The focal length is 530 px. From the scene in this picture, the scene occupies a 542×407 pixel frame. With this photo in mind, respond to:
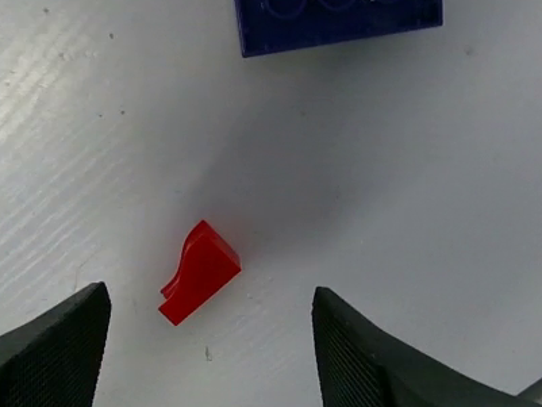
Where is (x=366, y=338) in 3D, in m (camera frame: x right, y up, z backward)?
(0.019, -0.027, -0.104)

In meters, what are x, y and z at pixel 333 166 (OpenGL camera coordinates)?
(0.022, 0.013, -0.192)

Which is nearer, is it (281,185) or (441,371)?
(441,371)

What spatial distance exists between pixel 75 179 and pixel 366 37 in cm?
10.7

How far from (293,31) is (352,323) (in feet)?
0.31

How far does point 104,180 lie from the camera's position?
18.1 cm

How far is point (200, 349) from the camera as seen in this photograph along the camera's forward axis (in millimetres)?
205

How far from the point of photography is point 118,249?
0.19 metres

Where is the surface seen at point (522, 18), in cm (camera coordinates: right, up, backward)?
(8.3, 6.2, -18.6)

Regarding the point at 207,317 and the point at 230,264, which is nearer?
the point at 230,264

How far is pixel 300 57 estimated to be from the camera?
17.9cm

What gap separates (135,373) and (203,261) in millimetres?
62

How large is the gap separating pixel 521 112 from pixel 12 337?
0.18m

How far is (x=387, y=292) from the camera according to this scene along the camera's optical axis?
0.686 ft

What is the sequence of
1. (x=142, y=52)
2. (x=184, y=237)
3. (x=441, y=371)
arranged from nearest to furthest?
(x=441, y=371), (x=142, y=52), (x=184, y=237)

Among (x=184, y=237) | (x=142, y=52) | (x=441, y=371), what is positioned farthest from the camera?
(x=184, y=237)

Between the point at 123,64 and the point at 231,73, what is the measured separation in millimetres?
35

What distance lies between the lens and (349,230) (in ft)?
0.66

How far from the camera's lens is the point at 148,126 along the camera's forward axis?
17.8cm

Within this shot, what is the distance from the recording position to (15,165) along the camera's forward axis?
6.89 inches

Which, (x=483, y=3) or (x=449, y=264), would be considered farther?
(x=449, y=264)

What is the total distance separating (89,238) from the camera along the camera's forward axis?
186mm

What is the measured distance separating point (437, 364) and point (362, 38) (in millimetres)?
119
